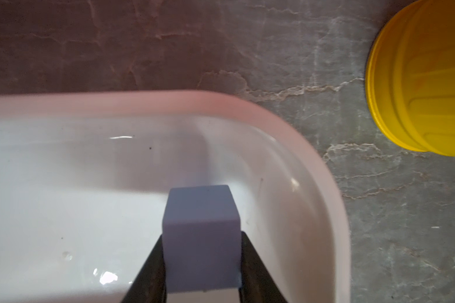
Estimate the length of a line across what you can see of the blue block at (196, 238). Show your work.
Physical size ~ 3.0 cm
Endpoints: (162, 241), (240, 236)
Size in pixels = sqrt((240 - 162)**2 + (241 - 236)**2) = 78 px
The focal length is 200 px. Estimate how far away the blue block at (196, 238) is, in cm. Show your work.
Depth = focal length * physical size / size in pixels = 200 * 3.0 / 78 = 7.7 cm
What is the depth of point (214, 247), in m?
0.08
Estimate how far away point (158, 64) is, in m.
0.11
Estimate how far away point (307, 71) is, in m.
0.12
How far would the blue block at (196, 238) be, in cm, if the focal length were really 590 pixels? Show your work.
Depth = focal length * physical size / size in pixels = 590 * 3.0 / 78 = 22.7 cm
